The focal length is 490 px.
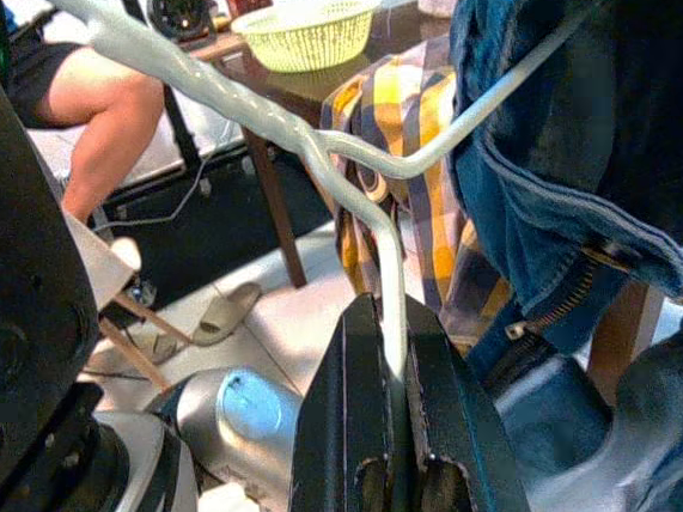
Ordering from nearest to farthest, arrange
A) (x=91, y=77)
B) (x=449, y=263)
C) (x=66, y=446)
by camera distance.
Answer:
(x=66, y=446), (x=449, y=263), (x=91, y=77)

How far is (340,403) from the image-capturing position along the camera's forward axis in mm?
73

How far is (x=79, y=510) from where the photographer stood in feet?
0.774

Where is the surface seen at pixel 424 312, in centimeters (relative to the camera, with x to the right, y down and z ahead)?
(1.6, 1.1, 9.2)

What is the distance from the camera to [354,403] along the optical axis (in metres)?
0.072

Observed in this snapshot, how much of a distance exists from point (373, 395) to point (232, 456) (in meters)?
0.335

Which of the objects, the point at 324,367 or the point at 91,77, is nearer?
the point at 324,367

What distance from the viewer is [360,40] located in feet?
2.903

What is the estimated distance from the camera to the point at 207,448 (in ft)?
1.205

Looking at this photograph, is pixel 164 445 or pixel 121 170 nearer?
pixel 164 445

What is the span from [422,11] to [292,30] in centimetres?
36.6

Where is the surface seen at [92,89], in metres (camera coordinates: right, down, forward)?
(-0.478, -0.320, 0.920)

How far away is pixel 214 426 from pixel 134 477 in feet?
0.325

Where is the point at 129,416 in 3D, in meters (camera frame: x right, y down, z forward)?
(-0.139, 0.105, 0.319)

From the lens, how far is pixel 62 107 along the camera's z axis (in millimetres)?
943

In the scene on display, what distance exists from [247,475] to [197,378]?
85 mm

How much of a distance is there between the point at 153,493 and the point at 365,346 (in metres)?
0.247

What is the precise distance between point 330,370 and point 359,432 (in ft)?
0.045

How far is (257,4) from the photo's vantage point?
1.290 meters

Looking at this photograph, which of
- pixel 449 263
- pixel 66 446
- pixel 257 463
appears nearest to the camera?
pixel 66 446

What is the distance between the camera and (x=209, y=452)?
36.9cm

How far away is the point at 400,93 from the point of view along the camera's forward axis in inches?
24.30

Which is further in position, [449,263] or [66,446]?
[449,263]
